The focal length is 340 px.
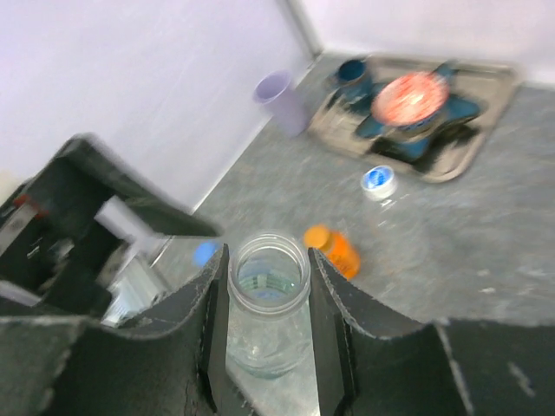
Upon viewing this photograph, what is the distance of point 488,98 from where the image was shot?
586 mm

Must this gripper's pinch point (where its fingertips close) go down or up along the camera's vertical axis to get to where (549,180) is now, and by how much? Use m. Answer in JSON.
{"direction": "up", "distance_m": 0.061}

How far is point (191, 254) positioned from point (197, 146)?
0.268m

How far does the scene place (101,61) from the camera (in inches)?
25.27

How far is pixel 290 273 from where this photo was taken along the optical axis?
5.87 inches

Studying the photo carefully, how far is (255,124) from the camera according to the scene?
93.1 centimetres

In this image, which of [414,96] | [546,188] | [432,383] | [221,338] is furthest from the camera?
[414,96]

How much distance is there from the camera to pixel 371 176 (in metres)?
0.379

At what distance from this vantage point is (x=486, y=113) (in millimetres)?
569

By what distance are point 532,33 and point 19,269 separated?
727 millimetres

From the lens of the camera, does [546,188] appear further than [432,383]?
Yes

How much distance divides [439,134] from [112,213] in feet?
2.313

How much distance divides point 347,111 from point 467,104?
0.247 meters

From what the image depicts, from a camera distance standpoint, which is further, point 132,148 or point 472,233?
point 132,148

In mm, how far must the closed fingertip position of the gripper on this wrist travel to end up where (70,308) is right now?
170

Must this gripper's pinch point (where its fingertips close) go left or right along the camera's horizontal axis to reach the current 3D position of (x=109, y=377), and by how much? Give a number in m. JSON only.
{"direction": "left", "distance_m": 0.019}

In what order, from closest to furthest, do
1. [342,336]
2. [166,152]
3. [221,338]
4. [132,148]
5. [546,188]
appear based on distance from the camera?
1. [342,336]
2. [221,338]
3. [546,188]
4. [132,148]
5. [166,152]

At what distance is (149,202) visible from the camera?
0.254 metres

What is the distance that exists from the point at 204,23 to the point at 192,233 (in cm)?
63.4

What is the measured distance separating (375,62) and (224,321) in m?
0.794

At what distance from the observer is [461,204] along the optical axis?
524 mm

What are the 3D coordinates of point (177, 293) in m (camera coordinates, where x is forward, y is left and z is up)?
(0.096, 0.028, -0.024)

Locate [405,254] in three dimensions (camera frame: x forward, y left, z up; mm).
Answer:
(532, -204, -72)

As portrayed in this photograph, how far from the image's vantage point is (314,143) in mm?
745

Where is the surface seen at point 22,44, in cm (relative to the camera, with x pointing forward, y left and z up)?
(56.1, 42.3, 27.4)

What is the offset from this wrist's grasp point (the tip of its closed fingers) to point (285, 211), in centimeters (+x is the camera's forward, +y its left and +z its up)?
(54.6, -2.2, 1.6)

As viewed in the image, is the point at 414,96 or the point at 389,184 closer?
the point at 389,184
